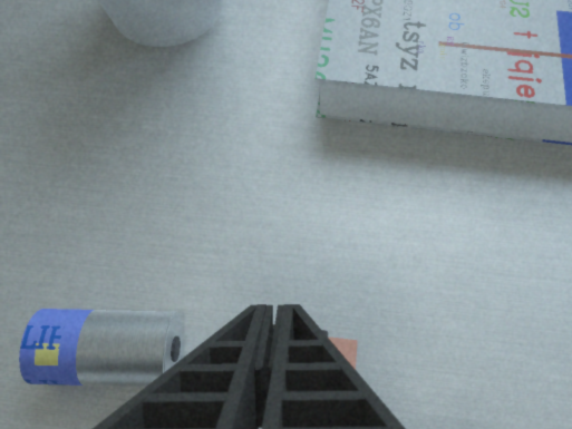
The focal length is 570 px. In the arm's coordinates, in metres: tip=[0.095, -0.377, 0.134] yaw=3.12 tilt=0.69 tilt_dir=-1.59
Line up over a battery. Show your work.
Battery: at (99, 347)
Spot straight below the gripper: (290, 382)
Offset right in the picture ≈ -0.065 m
Offset up in the picture ≈ 0.010 m
Picture right, in the arm's axes = (cos(yaw), sin(yaw)) = (cos(3.12), sin(3.12)) = (-1.000, 0.022)
Picture up, in the arm's axes = (-sin(yaw), cos(yaw)) = (-0.022, -1.000)
Move = offset right × picture right + offset up × picture up = -0.065 × (-1.000, 0.022) + 0.010 × (-0.022, -1.000) = (0.065, -0.011) m
New position = tip + move = (0.095, -0.377) + (0.065, -0.011) = (0.160, -0.388) m
Length of the move = √(0.065² + (-0.011)²) = 0.066 m
Lined up already (within 0.02 m)? 0.066 ≥ 0.02, so no
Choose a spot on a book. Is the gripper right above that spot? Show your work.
Book: at (478, 7)
Spot straight below the gripper: (290, 382)
Offset right in the picture ≈ 0.088 m
Offset up in the picture ≈ 0.161 m
Picture right, in the arm's axes = (cos(yaw), sin(yaw)) = (cos(3.12), sin(3.12)) = (-1.000, 0.022)
Picture up, in the arm's axes = (-sin(yaw), cos(yaw)) = (-0.022, -1.000)
Move = offset right × picture right + offset up × picture up = 0.088 × (-1.000, 0.022) + 0.161 × (-0.022, -1.000) = (-0.092, -0.159) m
New position = tip + move = (0.095, -0.377) + (-0.092, -0.159) = (0.003, -0.536) m
Length of the move = √((-0.092)² + (-0.159)²) = 0.184 m
Lined up (within 0.02 m)? 0.184 ≥ 0.02, so no
